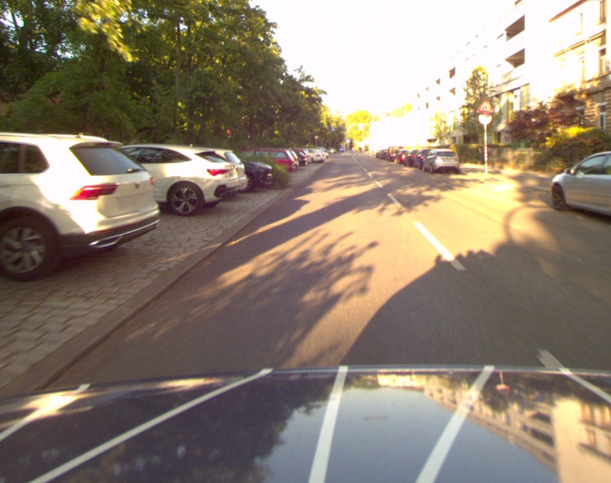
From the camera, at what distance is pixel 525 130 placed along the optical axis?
990 inches

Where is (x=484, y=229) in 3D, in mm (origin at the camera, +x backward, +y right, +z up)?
(-8192, 3508, 237)

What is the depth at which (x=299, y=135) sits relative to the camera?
62634 mm

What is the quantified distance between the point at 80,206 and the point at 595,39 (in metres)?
32.8

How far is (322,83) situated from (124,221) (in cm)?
4453

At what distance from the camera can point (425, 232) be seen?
26.5ft

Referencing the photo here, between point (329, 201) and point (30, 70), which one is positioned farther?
point (30, 70)

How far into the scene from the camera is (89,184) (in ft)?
16.9

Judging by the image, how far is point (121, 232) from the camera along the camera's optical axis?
545 cm

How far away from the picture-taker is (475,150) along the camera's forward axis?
1372 inches

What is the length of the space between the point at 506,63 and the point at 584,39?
10.9m

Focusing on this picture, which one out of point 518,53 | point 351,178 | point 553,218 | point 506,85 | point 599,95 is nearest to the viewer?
point 553,218

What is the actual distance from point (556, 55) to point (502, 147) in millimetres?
8536

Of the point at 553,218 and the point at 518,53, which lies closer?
the point at 553,218

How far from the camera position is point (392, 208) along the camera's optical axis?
11.2 m

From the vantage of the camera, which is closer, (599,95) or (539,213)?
(539,213)

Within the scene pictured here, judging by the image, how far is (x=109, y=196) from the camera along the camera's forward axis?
5319 mm

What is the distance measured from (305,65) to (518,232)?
1697 inches

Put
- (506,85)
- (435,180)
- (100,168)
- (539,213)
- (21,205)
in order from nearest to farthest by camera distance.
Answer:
(21,205), (100,168), (539,213), (435,180), (506,85)

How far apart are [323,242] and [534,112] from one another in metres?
24.2

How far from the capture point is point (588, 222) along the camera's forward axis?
8.80 m

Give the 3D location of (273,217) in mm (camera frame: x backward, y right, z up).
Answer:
(-10833, -711, 642)

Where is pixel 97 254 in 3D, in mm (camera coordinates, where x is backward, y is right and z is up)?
(-5173, -2279, -92)
